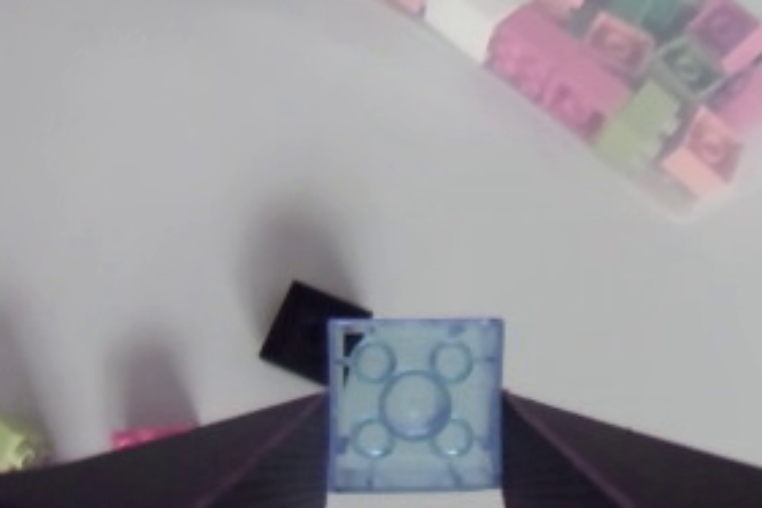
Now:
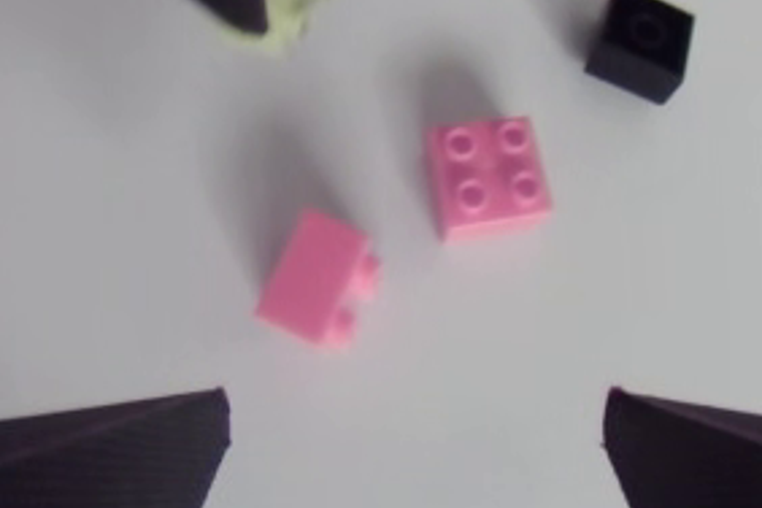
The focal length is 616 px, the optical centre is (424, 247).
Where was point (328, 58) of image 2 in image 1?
[62, 344]
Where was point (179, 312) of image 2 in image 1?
out of view
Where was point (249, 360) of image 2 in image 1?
out of view
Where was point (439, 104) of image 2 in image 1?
[144, 393]
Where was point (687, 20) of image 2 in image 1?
[363, 320]
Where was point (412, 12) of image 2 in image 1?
[129, 300]
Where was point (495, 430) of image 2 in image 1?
out of view
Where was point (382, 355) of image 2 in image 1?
out of view
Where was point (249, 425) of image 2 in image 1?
out of view
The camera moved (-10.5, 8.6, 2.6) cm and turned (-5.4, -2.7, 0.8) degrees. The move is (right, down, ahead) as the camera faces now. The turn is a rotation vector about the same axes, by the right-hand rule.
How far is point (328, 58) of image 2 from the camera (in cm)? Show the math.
Match in image 1: (62, 344)
Lens distortion: too large to triangulate
Estimated depth: about 20.5 cm
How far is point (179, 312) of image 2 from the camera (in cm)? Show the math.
Match in image 1: out of view, so can't triangulate
Estimated depth: about 17.9 cm
